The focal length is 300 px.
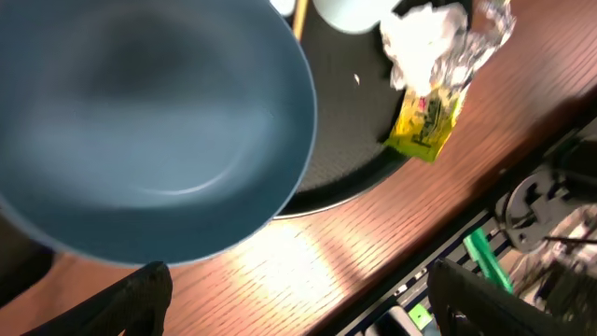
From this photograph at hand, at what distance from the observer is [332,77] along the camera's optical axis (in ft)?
0.87

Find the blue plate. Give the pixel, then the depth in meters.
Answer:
(141,122), 0.234 meters

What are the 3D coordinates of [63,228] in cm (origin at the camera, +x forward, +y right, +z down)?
(17.9, -14.2, 3.6)

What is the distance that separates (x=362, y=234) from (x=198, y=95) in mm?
194

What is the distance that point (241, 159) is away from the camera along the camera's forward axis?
252mm

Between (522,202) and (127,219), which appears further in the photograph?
(522,202)

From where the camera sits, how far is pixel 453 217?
0.31m

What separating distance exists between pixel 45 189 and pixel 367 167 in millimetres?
239

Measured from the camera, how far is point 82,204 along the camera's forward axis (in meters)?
0.20

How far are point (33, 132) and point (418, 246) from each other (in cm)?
32.9

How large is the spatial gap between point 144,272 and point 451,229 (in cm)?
29.9

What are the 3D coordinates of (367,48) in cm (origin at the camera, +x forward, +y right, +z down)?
(26.9, 5.9, -10.7)

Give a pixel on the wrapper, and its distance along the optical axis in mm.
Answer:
(424, 126), 261 mm

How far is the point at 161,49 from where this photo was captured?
23.3 cm

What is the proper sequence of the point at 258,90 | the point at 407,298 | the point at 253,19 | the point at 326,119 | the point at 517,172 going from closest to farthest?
the point at 253,19, the point at 258,90, the point at 326,119, the point at 407,298, the point at 517,172

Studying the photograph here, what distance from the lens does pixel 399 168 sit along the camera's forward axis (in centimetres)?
27.0

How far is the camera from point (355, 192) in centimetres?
26.8

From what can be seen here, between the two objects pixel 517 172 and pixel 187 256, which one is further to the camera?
pixel 517 172

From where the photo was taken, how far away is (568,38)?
31.7 cm
